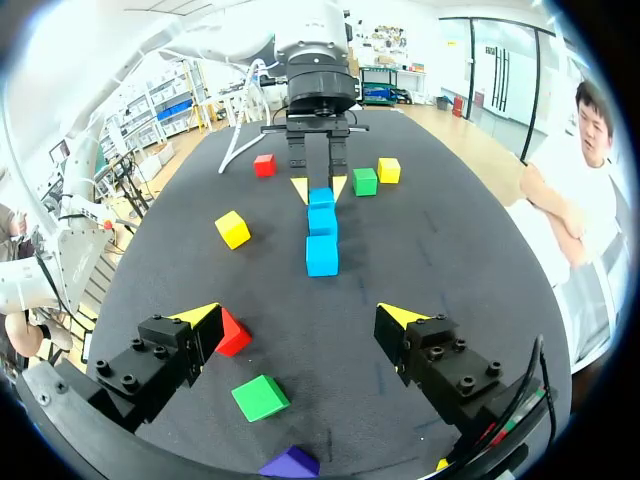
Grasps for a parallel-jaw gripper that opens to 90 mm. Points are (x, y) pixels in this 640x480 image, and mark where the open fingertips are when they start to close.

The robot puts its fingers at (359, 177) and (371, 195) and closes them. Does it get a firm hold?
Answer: Yes

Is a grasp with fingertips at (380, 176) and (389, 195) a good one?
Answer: No

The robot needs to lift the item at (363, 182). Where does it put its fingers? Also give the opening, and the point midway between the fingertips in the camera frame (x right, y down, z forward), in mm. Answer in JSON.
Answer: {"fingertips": [[347, 187], [380, 185]], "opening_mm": 52, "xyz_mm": [86, -69, 300]}

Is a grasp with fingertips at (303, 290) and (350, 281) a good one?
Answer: No

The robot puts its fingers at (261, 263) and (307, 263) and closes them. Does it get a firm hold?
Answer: No

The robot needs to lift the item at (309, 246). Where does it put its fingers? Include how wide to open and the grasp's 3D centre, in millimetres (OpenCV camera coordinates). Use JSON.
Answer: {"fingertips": [[298, 262], [346, 259]], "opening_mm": 50, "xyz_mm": [17, 29, 219]}

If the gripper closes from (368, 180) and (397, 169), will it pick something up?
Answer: No

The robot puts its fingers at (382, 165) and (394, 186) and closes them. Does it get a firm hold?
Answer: Yes

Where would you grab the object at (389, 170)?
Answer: [[372, 174], [402, 175]]

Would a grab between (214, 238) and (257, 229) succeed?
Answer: Yes

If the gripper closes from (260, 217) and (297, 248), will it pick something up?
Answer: No

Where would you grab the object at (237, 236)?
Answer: [[217, 246], [251, 223]]

